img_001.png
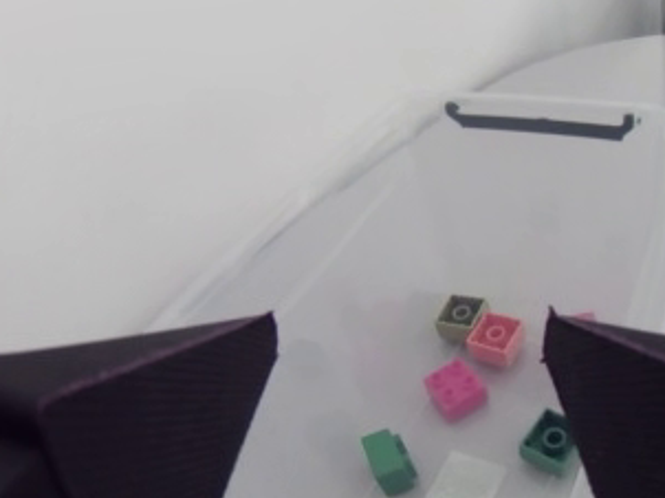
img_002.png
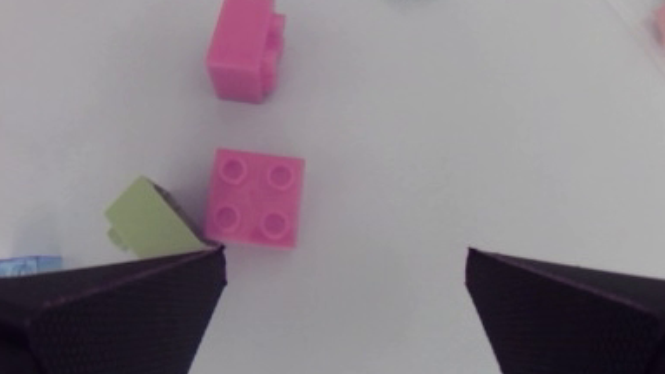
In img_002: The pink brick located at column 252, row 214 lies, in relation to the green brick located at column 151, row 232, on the right side of it in the image.
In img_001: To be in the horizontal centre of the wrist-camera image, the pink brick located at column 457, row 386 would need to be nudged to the left.
